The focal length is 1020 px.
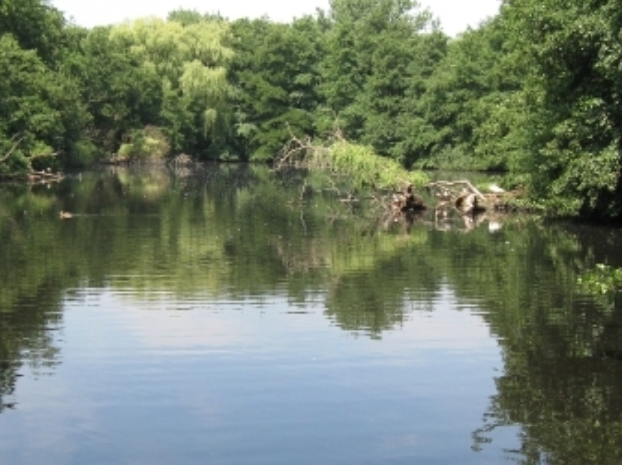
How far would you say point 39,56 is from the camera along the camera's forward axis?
71.2m

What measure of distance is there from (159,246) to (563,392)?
17.0m

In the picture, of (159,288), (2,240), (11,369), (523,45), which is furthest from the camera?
(523,45)

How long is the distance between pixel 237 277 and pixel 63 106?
1900 inches

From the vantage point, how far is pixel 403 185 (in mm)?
41435

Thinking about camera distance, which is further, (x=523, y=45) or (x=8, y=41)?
(x=8, y=41)

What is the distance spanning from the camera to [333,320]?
17653 mm

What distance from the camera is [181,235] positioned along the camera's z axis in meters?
30.6

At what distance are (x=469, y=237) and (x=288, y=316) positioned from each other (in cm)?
1461

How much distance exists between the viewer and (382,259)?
26.0m

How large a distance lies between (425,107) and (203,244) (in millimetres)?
50557

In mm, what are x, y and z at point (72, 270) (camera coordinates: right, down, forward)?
(-5334, 847, 22757)

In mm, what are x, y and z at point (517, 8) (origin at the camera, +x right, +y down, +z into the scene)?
(7276, -7898, 35968)

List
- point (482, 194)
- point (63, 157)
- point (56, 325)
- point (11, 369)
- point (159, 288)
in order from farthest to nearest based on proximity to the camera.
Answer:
point (63, 157) > point (482, 194) > point (159, 288) > point (56, 325) > point (11, 369)

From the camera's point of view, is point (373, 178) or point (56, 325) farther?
point (373, 178)

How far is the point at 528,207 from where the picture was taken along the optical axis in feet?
135

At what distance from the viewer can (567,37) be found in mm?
29744

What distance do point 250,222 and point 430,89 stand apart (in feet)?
136

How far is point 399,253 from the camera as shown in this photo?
27.2m

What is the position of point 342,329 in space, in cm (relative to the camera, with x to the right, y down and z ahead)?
(52, 160, 1683)

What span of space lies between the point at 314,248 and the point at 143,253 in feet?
16.1

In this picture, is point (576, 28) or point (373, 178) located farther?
point (373, 178)

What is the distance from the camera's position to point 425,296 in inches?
787
